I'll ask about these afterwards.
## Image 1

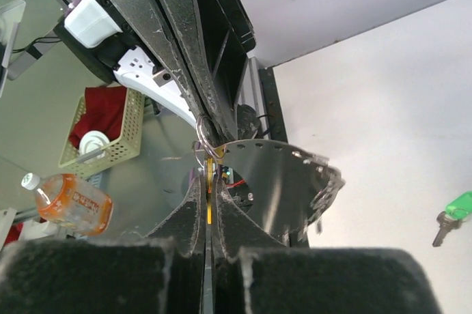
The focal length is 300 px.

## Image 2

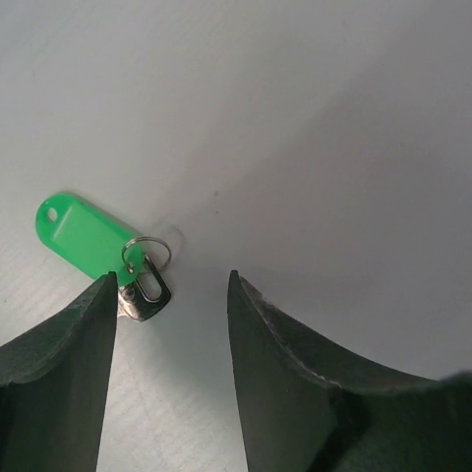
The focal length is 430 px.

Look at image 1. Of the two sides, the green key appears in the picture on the right.
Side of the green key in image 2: left.
